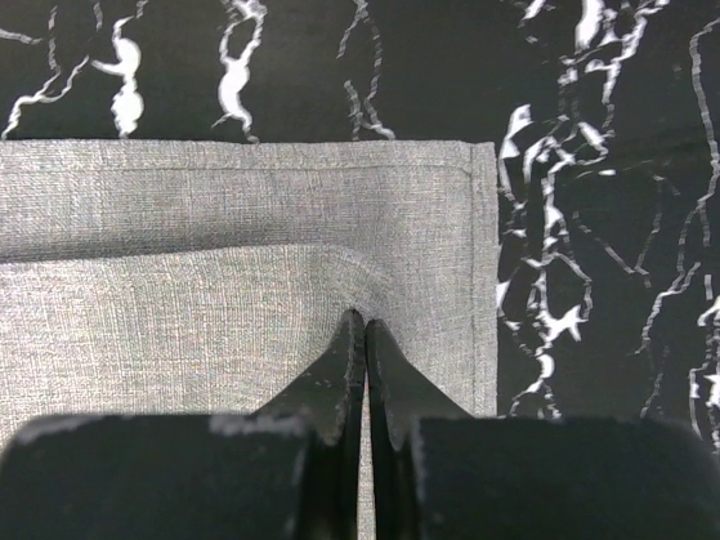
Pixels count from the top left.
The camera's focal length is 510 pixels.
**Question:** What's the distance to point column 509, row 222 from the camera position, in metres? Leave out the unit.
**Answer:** 0.194

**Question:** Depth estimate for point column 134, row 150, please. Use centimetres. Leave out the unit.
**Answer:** 15.8

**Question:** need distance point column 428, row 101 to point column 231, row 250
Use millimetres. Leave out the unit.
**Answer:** 88

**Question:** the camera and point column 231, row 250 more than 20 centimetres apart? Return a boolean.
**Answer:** false

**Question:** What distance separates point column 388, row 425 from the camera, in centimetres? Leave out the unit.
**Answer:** 7.3

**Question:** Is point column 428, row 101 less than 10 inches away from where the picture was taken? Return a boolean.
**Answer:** true

